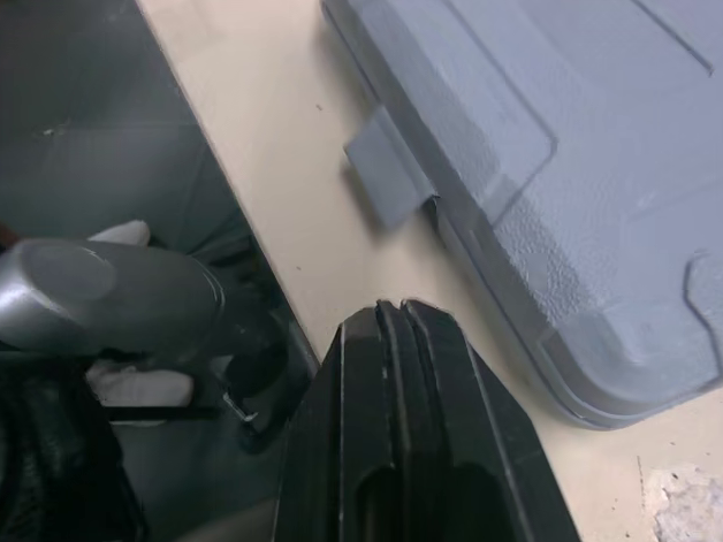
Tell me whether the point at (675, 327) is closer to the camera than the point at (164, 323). Yes.
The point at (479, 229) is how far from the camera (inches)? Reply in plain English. Somewhere near 5.2 inches.
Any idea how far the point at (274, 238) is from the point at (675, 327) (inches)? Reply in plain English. 5.0 inches or so.
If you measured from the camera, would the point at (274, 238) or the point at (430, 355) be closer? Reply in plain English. It's the point at (430, 355).
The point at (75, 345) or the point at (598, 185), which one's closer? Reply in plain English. I'd say the point at (598, 185).
